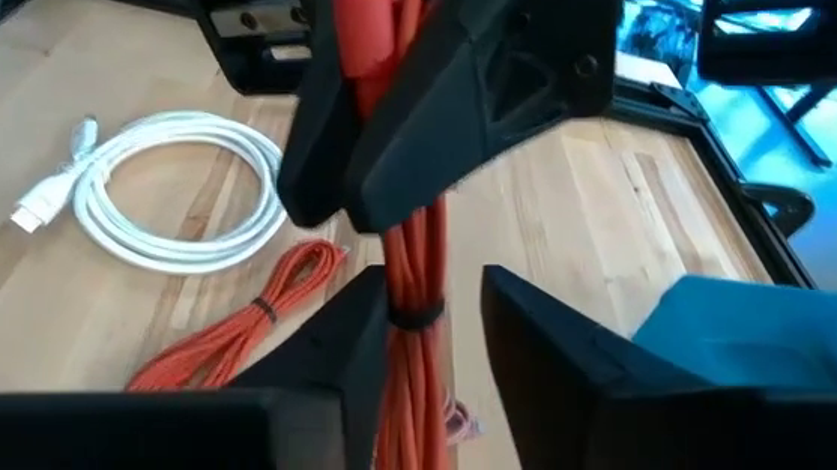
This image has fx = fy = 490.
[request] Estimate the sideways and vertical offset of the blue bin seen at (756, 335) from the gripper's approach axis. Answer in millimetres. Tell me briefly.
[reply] Move 270 millimetres right and 173 millimetres down.
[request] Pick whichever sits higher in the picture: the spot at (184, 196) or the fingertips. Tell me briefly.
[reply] The spot at (184, 196) is higher in the picture.
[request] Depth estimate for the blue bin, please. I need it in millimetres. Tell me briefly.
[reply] Around 373 millimetres.
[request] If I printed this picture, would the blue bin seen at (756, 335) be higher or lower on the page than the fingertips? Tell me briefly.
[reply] In the picture, the blue bin seen at (756, 335) appears lower than the fingertips.
